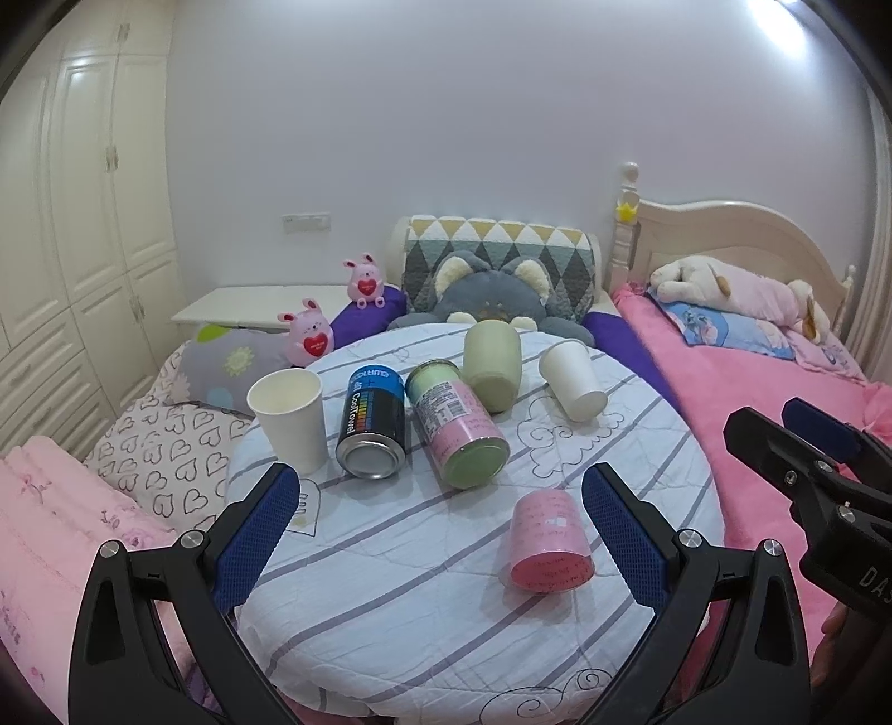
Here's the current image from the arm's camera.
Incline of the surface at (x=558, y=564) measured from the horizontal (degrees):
81
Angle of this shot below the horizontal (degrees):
32
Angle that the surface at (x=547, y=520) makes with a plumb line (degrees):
70
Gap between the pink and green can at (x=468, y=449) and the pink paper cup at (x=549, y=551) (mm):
54
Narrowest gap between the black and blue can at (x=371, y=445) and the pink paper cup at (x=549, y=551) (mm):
109
